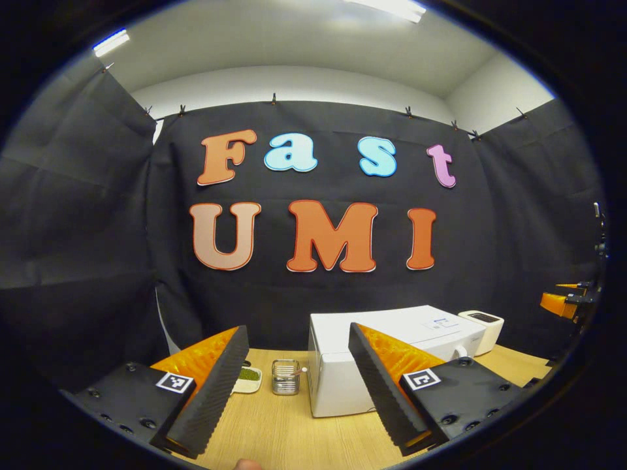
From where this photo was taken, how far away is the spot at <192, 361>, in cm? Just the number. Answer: 8
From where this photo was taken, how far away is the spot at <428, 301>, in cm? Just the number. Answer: 85
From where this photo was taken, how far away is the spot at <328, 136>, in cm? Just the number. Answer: 91
